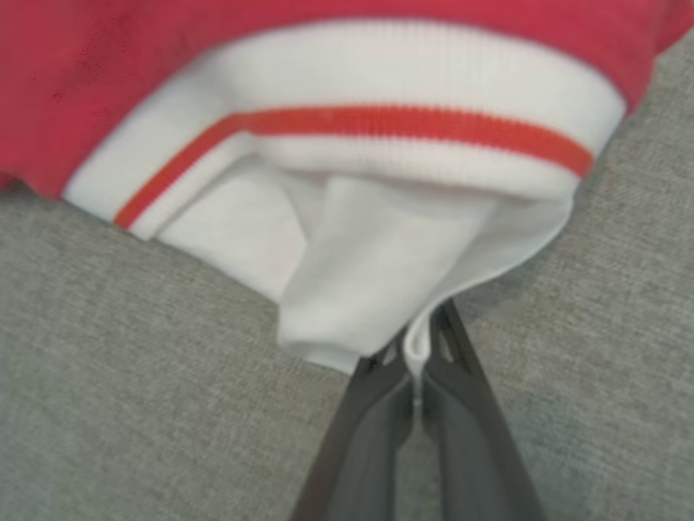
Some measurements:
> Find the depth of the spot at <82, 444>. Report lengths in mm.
111 mm
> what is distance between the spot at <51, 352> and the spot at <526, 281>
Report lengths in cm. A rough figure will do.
11 cm
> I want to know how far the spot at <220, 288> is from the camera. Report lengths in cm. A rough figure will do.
11 cm
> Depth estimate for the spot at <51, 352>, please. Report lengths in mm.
117 mm
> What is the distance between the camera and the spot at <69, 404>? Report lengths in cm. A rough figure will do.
11 cm
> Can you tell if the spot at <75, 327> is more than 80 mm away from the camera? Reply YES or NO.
YES
